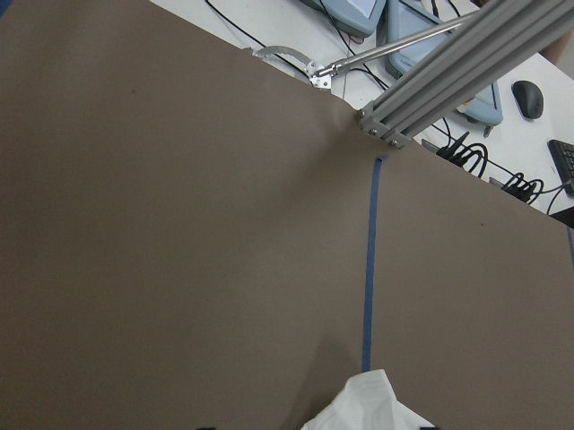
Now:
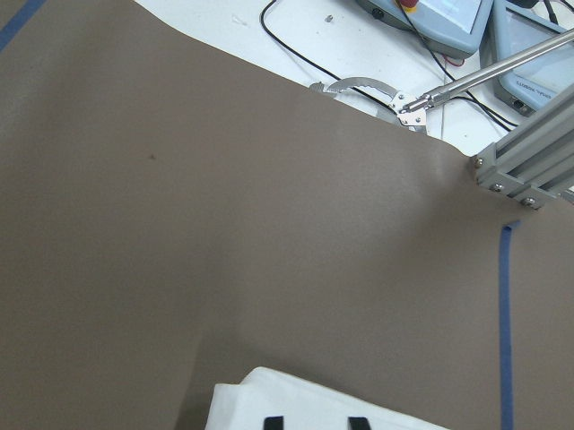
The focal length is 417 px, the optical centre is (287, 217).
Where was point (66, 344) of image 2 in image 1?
[90, 208]
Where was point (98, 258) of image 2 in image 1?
[104, 157]
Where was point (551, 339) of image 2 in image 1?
[401, 231]
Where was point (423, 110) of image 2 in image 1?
[329, 76]
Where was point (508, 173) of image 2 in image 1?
[381, 121]
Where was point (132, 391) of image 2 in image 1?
[136, 239]
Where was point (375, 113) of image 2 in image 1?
[293, 74]
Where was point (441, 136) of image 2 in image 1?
[343, 99]
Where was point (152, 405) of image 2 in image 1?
[149, 248]
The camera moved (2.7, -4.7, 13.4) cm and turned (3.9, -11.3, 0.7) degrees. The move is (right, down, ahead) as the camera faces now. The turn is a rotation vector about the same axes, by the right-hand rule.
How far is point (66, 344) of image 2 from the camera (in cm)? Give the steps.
In image 1: (90, 208)
Lens distortion: small
Corrected for the turn = (90, 208) rotated by (-3.9, 11.3, -0.7) degrees = (183, 238)
Parallax in x = 183 - 66 = 117 px
Pixels from centre = 183 - 287 = -104 px
Depth = (focal length · move right - pixels from centre · move ahead) / parallax = (417 · 2.7 - (-104) · 13.4) / 117 = (1125.9 - (-1393.6)) / 117 = 2519.5 / 117 = 21.5 cm
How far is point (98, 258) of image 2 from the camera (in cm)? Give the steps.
In image 1: (104, 157)
Lens distortion: small
Corrected for the turn = (104, 157) rotated by (-3.9, 11.3, -0.7) degrees = (196, 190)
Parallax in x = 196 - 98 = 98 px
Pixels from centre = 196 - 287 = -91 px
Depth = (focal length · move right - pixels from centre · move ahead) / parallax = (417 · 2.7 - (-91) · 13.4) / 98 = (1125.9 - (-1219.4)) / 98 = 2345.3 / 98 = 23.9 cm
